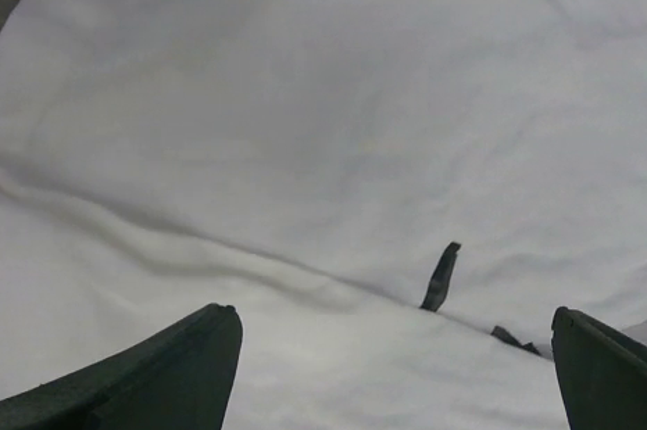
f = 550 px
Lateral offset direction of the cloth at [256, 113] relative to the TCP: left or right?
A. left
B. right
A. left
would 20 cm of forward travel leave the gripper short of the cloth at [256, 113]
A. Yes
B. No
B. No
